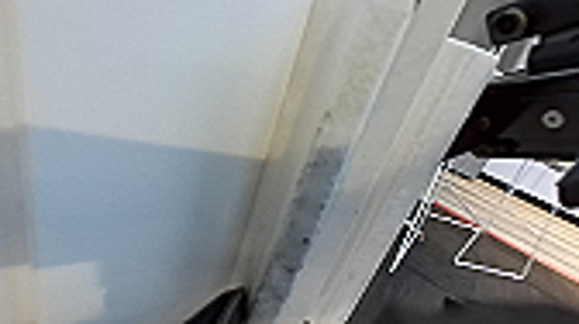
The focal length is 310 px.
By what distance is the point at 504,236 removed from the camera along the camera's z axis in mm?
2399

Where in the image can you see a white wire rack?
(466, 249)
